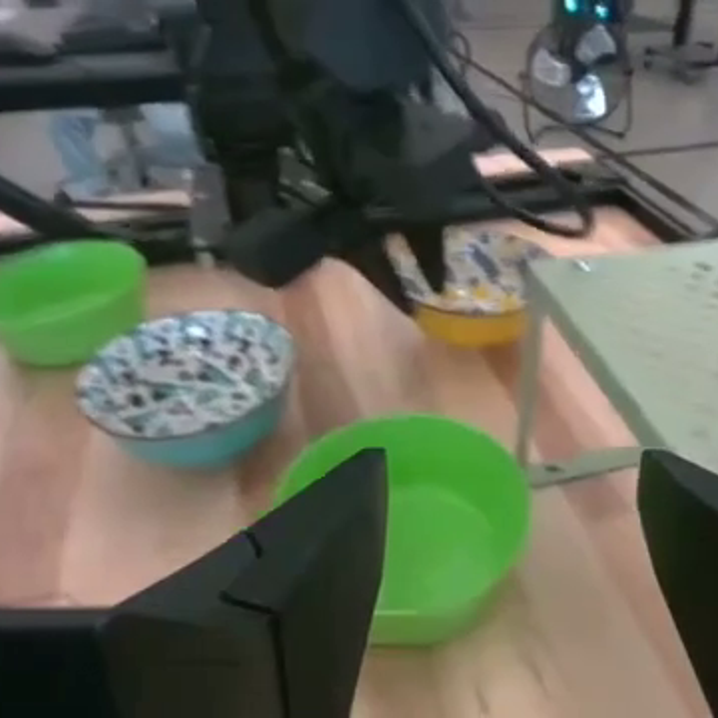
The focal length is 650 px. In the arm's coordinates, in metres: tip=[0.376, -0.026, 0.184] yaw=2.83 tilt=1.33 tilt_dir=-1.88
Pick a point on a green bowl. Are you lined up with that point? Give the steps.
Green bowl: at (407, 521)
Where the gripper would land if lowered vertically: below the picture
Error right in the picture ≈ -0.036 m
Error up in the picture ≈ 0.158 m
Picture right, in the arm's axes = (cos(yaw), sin(yaw)) = (cos(2.83), sin(2.83)) = (-0.952, 0.307)
Picture up, in the arm's axes = (-sin(yaw), cos(yaw)) = (-0.307, -0.952)
Move = error right × picture right + error up × picture up = -0.036 × (-0.952, 0.307) + 0.158 × (-0.307, -0.952) = (-0.014, -0.161) m
Target = tip + move = (0.376, -0.026) + (-0.014, -0.161) = (0.362, -0.187) m
Length of the move = √((-0.014)² + (-0.161)²) = 0.162 m
Lined up (within 0.02 m)? 0.162 ≥ 0.02, so no
